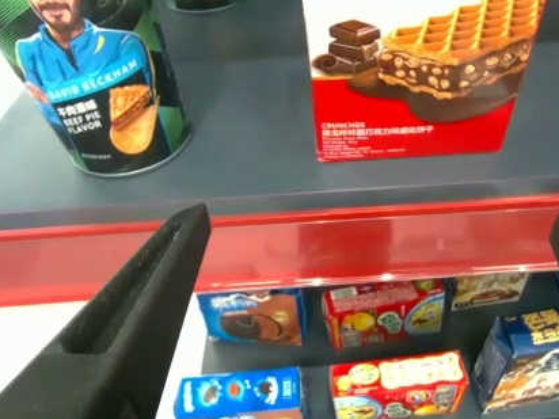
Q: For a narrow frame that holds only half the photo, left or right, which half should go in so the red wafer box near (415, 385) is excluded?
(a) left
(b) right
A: a
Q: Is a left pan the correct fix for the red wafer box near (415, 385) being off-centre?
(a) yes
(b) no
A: b
